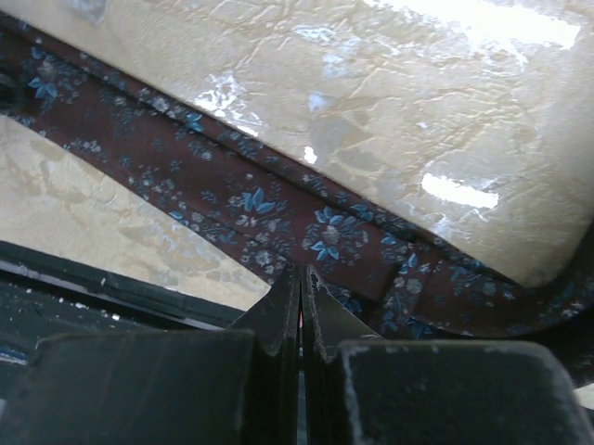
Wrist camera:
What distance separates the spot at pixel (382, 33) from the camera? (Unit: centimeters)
Estimated at 14.6 cm.
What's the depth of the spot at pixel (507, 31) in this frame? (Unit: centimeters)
Looks like 13.9 cm.
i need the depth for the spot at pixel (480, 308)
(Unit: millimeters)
168 mm, roughly.
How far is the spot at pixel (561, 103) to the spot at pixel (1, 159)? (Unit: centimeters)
It comes to 27.8 cm.
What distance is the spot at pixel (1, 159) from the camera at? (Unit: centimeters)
About 20.1 cm.
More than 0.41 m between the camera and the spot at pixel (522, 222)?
no
